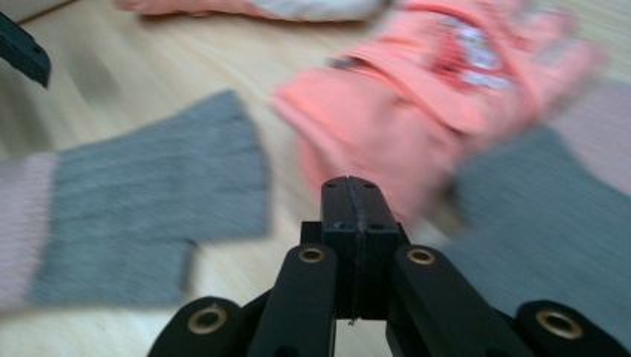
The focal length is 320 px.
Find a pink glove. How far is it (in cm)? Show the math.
Position in the image: (468, 66)
Edges: (383, 28), (480, 149)
Apparent size = √((480 - 383)² + (149 - 28)²) = 155 px
Real size ≈ 7.9 cm
Distance from the camera = focal length × real size / apparent size = 320 × 7.9 / 155 = 16.3 cm
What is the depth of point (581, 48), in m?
0.182
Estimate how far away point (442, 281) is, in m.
0.061
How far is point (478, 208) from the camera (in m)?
0.142
